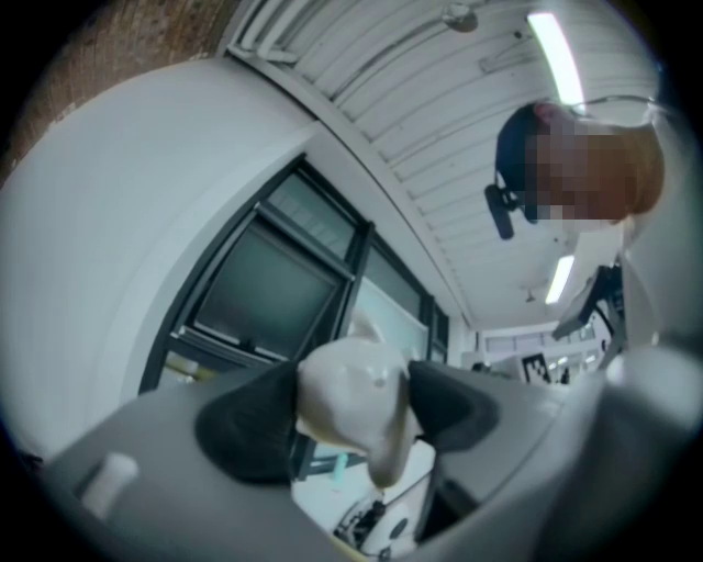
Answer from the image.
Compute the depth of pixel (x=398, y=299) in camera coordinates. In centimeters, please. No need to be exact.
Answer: 203cm
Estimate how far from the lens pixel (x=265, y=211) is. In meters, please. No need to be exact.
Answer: 0.86m
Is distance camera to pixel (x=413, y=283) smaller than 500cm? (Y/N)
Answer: Y
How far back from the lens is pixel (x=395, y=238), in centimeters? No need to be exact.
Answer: 175cm
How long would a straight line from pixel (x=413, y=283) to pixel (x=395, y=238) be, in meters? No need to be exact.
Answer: 0.82m
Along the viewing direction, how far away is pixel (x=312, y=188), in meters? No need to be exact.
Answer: 1.37m
